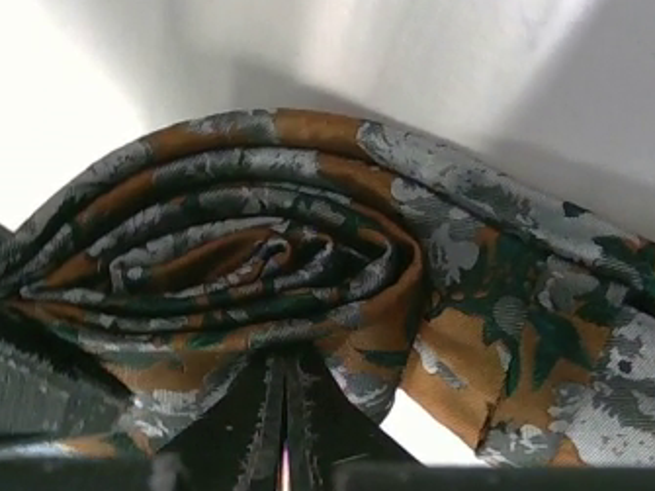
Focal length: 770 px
How far apart are the spot at pixel x=141, y=22 and the spot at pixel x=646, y=274 in real space, point to point, in mm? A rough figure will do. Answer: 117 mm
Depth of the spot at pixel x=141, y=22 from the viewer, in mm? A rough figure will do. Answer: 171 mm
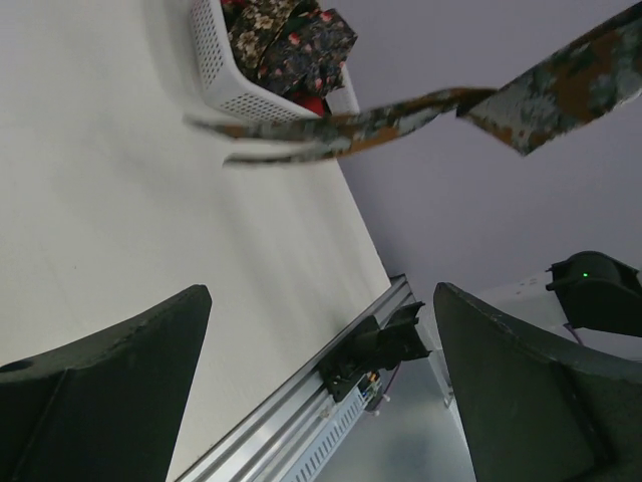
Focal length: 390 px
How far apart are the spot at pixel x=129, y=274 and the spot at pixel x=372, y=232 in real space, point to point, in mm? A rough figure will do. Answer: 629 mm
Depth of the spot at pixel x=359, y=219 from the viewer, in mm? A rough figure will do. Answer: 863 mm
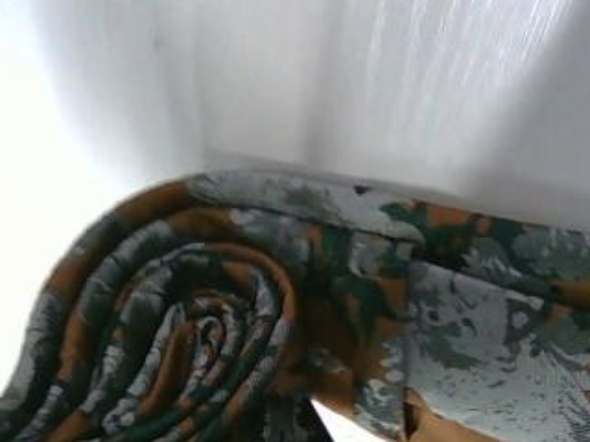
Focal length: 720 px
How far apart are the spot at pixel x=152, y=360 and the spot at pixel x=214, y=148 in real space, point to point, in mm? A rough figure will do. Answer: 55 mm
Depth of the spot at pixel x=559, y=376 from the viewer, in mm? A rough figure will do. Answer: 120 mm
